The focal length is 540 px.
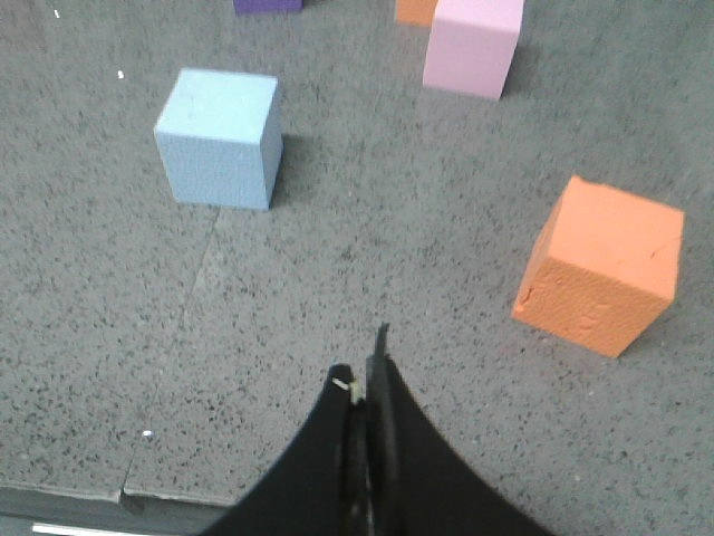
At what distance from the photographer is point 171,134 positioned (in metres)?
0.296

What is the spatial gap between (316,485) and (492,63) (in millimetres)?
369

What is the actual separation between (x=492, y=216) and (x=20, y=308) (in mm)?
273

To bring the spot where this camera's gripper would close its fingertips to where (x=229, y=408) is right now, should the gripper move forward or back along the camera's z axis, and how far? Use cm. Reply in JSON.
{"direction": "forward", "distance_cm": 14.7}

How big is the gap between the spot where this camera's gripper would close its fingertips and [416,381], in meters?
0.163

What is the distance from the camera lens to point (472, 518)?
63 mm

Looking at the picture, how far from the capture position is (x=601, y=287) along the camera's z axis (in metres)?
0.253

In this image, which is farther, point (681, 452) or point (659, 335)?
point (659, 335)

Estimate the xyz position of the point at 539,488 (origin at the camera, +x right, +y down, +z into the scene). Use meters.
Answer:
(0.080, 0.104, 0.247)

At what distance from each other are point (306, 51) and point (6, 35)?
0.241m

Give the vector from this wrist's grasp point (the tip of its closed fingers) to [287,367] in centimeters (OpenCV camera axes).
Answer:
(-3.8, 2.5, 16.0)

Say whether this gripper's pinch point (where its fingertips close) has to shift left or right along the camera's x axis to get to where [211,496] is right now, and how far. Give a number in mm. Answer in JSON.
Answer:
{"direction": "left", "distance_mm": 66}

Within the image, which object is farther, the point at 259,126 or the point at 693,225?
the point at 693,225

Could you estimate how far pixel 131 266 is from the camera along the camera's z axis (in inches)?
12.28

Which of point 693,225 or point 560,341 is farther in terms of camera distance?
point 693,225

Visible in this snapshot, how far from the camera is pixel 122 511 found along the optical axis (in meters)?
0.247

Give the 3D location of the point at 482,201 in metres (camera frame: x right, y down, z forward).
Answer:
(0.077, -0.035, 0.348)

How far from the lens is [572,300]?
267 mm

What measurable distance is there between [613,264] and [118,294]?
253mm

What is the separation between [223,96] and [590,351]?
0.245 metres

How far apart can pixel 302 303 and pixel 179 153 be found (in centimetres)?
10.8

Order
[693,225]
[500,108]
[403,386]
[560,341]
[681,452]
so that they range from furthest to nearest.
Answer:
[500,108], [693,225], [560,341], [681,452], [403,386]

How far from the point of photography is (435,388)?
0.897ft

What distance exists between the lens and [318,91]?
0.411m

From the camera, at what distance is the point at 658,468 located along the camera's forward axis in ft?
0.833

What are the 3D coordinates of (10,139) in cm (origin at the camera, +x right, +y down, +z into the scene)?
(-23.5, -7.8, 36.9)

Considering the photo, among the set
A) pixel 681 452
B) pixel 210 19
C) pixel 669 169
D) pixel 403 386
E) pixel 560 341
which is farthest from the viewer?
pixel 210 19
